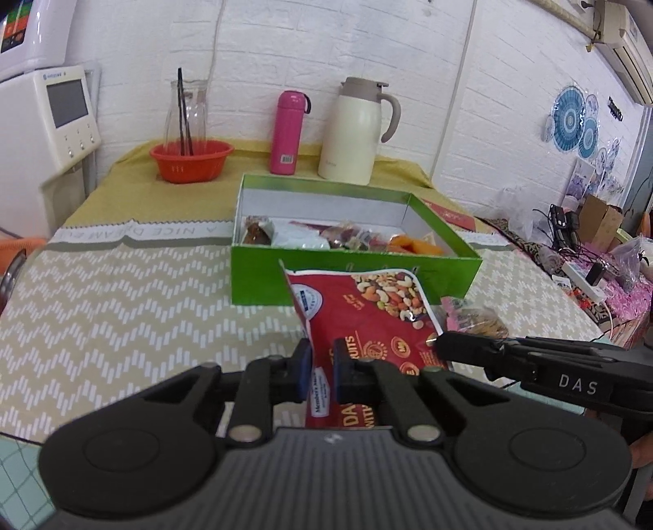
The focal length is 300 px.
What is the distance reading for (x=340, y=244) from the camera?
1.166ft

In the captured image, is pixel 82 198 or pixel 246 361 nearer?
pixel 246 361

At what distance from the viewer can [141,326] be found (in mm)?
236

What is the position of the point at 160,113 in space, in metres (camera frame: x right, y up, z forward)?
(-0.417, 0.373, 0.557)

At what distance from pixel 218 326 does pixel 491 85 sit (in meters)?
1.016

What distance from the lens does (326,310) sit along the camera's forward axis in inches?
7.18

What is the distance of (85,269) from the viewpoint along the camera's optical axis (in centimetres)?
27.2

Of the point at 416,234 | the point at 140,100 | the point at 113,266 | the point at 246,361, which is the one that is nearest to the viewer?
the point at 246,361

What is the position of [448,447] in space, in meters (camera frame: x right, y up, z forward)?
(0.024, -0.038, 0.055)

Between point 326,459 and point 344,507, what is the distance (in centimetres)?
1.3

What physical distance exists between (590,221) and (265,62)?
5.187 ft

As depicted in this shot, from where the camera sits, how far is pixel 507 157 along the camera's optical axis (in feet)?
3.060

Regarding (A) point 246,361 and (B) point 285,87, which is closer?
(A) point 246,361

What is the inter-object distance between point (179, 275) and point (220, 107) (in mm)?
503

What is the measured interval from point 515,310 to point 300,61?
2.260 ft

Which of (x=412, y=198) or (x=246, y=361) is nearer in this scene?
(x=246, y=361)

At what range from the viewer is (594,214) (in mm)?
1111

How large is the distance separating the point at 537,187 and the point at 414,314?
124.8 centimetres

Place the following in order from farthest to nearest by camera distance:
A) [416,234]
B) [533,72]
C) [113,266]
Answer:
[533,72] > [416,234] > [113,266]

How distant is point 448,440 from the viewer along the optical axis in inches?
2.25

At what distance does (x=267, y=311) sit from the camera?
29.3 centimetres

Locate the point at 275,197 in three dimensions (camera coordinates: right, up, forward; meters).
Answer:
(-0.092, 0.112, 0.443)

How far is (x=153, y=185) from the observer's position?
0.502 meters
